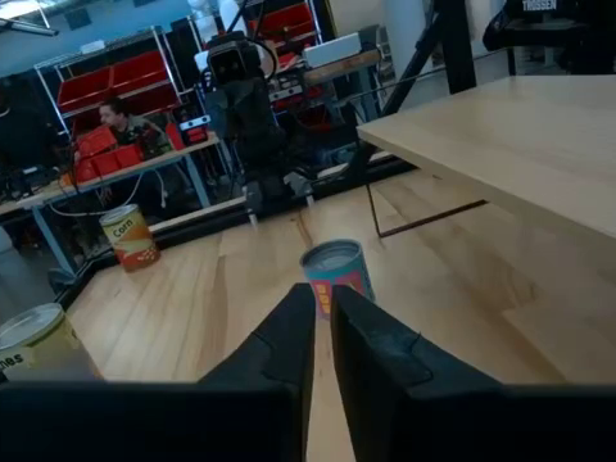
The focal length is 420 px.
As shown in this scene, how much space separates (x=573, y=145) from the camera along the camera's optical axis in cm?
26.9

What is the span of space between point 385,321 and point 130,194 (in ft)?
10.446

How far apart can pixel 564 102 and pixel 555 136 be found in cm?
9.8

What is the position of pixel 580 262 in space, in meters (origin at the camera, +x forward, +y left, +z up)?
(0.396, -0.255, -0.030)

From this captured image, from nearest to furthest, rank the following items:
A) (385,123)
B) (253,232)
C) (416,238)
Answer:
(385,123)
(416,238)
(253,232)

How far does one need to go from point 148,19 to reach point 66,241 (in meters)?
2.356

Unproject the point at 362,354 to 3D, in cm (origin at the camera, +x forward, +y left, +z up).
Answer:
(7.8, -1.0, -2.3)

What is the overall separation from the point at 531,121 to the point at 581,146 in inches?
3.20

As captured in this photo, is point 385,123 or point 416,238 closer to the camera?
point 385,123

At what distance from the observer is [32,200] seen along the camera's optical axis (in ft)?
8.662

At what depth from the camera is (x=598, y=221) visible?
0.179m

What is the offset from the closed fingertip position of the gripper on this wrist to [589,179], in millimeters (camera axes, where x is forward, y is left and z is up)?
(106, -138, 47)

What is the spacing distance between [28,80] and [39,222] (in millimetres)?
2017

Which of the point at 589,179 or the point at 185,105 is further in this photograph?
the point at 185,105

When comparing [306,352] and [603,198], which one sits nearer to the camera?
[306,352]

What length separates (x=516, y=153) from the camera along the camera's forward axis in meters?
0.279

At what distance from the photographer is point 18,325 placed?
0.371 m

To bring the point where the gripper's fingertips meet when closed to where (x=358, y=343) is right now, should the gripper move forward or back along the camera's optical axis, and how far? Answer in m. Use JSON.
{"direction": "back", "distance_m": 0.029}

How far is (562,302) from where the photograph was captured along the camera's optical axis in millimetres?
354

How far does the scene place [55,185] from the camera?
9.207 ft

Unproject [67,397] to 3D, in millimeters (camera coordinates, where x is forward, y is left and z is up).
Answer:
(33, 20, -14)

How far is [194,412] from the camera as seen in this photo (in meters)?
0.034

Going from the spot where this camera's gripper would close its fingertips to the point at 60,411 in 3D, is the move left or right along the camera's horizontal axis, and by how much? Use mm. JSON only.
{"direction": "left", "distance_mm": 26}

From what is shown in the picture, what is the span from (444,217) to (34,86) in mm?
4743

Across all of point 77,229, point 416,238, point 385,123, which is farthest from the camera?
point 77,229

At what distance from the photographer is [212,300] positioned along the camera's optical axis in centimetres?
53.4

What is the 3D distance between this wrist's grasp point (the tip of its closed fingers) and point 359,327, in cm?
3.0
